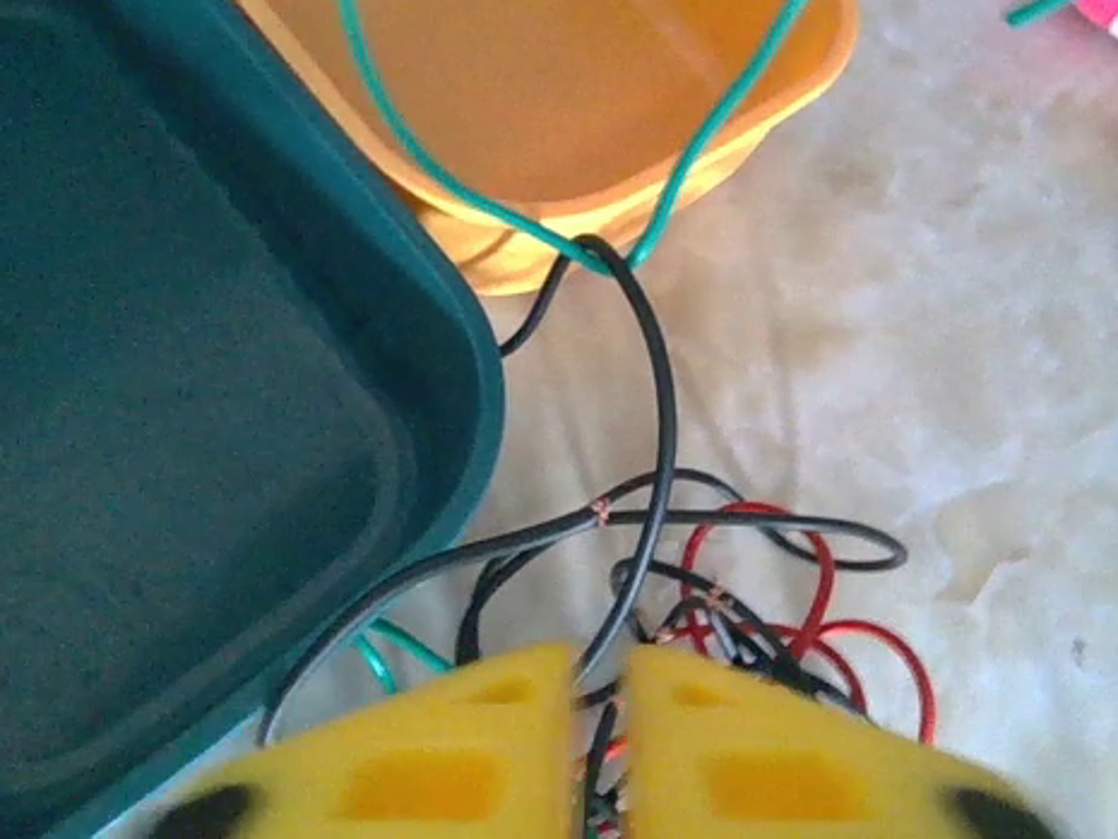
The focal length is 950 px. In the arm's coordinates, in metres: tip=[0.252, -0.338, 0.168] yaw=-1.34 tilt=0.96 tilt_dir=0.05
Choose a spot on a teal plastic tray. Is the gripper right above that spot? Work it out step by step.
Teal plastic tray: at (171, 385)
Where the gripper would land: (439, 777)
Offset right in the image ≈ -0.077 m
Offset up in the image ≈ 0.093 m
Image right, in the arm's axes = (cos(yaw), sin(yaw)) = (cos(-1.34), sin(-1.34)) = (0.229, -0.973)
Image up, in the arm's axes = (-sin(yaw), cos(yaw)) = (0.973, 0.229)
Move = offset right × image right + offset up × image up = -0.077 × (0.229, -0.973) + 0.093 × (0.973, 0.229) = (0.073, 0.096) m
Goal = tip + move = (0.252, -0.338) + (0.073, 0.096) = (0.325, -0.242) m
Distance to move = √(0.073² + 0.096²) = 0.121 m
Lined up (within 0.02 m)? 0.121 ≥ 0.02, so no
